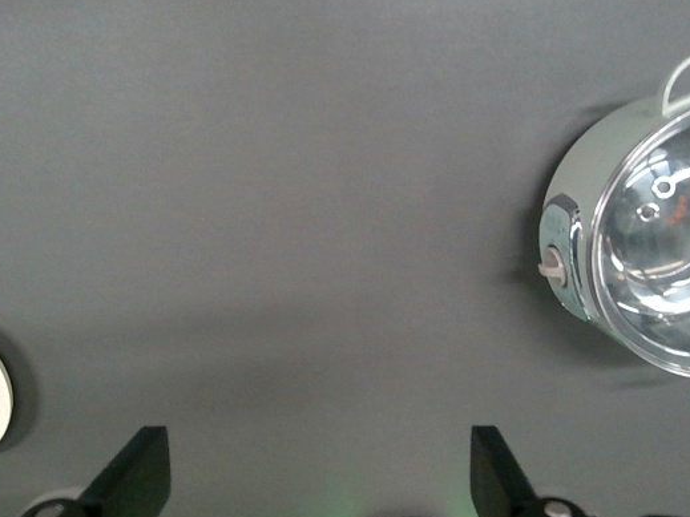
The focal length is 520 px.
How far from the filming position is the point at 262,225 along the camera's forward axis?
0.571 metres

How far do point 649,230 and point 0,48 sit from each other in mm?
674

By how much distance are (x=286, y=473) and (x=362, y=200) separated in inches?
14.32

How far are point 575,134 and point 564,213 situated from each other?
12.2 cm

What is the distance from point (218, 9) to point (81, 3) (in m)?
0.141

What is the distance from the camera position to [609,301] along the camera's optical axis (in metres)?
0.438

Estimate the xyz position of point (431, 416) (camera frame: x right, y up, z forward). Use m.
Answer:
(0.105, -0.193, 0.625)

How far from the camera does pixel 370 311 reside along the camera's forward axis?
593 millimetres

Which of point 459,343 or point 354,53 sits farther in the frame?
point 459,343

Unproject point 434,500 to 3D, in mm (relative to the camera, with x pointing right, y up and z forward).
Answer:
(114, -311, 655)

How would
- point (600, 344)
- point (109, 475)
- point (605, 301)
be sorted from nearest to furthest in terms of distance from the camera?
point (109, 475), point (605, 301), point (600, 344)

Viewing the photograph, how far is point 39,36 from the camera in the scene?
1.734ft

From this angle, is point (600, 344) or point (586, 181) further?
point (600, 344)

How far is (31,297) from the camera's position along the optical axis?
1.981 feet

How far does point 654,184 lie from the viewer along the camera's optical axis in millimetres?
402

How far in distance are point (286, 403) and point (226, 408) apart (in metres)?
0.075

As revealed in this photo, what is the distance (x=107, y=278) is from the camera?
23.40 inches

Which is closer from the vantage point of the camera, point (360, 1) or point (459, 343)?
point (360, 1)

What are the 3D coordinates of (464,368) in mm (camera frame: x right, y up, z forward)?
(141, -130, 607)

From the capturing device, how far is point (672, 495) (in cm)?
64.0

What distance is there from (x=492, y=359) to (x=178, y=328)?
372mm

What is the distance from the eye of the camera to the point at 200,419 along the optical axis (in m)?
0.637

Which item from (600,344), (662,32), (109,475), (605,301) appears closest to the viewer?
(109,475)
